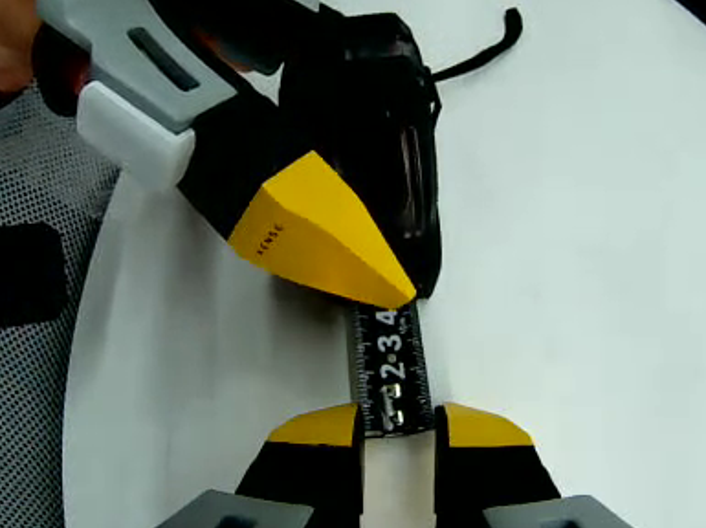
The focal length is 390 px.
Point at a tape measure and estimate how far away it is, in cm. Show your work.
Position in the image: (389, 371)
Edges: (353, 371), (427, 368)
Size in pixels = sqrt((427 - 353)^2 + (371 - 368)^2) = 74 px
Physical size: about 2.5 cm
Distance from the camera = focal length * physical size / size in pixels = 390 * 2.5 / 74 = 13.2 cm
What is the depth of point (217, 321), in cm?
15.1
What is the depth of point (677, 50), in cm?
25.0
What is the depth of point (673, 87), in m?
0.221
